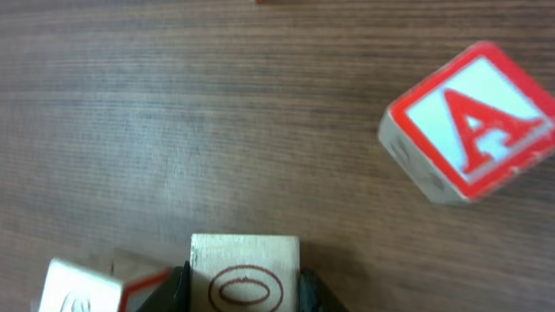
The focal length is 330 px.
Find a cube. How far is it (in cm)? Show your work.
Pixel: (474, 124)
Opposite edges: (435, 72), (511, 177)
Span in pixels = √((511 − 435)² + (177 − 72)²) = 130 px
Physical span ≈ 3.0 cm
Distance from the camera = focal length × physical span ÷ span in pixels = 330 × 3.0 ÷ 130 = 7.6 cm
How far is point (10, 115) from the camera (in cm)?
16.8
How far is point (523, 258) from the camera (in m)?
0.10
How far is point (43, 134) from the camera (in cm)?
15.9
